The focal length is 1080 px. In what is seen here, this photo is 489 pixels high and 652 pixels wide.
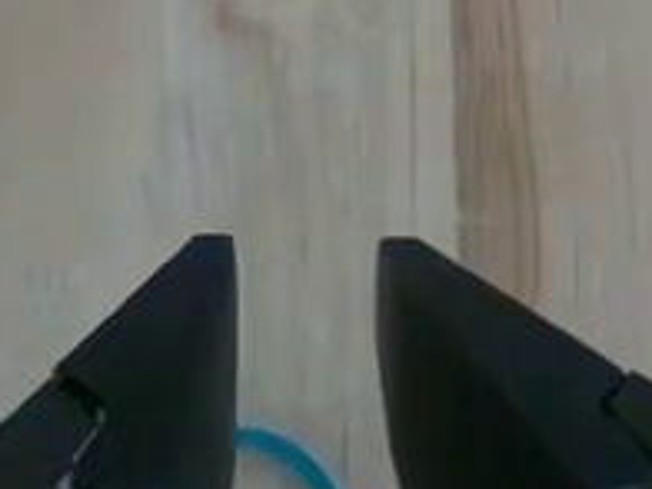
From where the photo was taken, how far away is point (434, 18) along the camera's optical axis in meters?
0.165

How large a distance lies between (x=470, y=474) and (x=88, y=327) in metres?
0.077

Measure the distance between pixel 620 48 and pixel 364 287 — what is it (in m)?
0.055

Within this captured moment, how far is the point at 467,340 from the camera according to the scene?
0.083 m

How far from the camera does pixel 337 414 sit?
0.485 feet

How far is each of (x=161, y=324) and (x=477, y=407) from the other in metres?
0.024

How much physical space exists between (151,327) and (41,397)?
0.044 ft

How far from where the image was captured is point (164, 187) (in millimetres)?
153

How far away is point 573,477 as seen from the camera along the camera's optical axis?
66mm

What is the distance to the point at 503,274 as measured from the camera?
0.156 meters

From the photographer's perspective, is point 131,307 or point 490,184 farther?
point 490,184

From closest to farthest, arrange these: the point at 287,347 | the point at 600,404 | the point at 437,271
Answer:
1. the point at 600,404
2. the point at 437,271
3. the point at 287,347

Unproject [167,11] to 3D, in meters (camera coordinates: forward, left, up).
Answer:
(0.160, 0.024, 0.035)

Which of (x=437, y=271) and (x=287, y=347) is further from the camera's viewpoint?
(x=287, y=347)

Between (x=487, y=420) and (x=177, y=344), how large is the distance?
0.074ft

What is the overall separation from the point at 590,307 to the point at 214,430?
0.085 metres

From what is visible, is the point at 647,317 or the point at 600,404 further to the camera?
the point at 647,317

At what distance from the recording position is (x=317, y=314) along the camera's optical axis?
0.495 feet

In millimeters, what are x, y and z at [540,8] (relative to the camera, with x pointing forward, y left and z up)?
(167, -33, 37)

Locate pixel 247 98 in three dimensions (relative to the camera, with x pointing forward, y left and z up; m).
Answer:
(0.158, 0.012, 0.022)

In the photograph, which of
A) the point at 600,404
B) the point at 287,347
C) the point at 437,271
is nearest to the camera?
the point at 600,404

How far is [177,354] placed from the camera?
79mm

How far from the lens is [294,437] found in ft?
0.480
